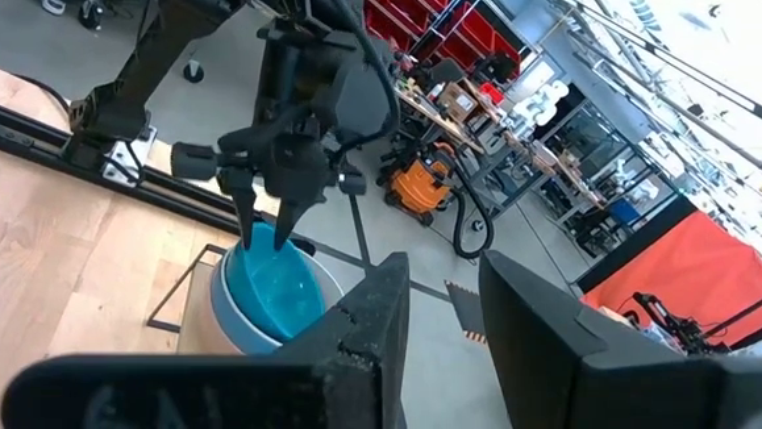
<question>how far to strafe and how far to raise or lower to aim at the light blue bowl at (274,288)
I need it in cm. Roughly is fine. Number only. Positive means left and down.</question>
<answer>16, 23</answer>
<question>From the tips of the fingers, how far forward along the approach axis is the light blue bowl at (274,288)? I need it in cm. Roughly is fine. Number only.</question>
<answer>35</answer>
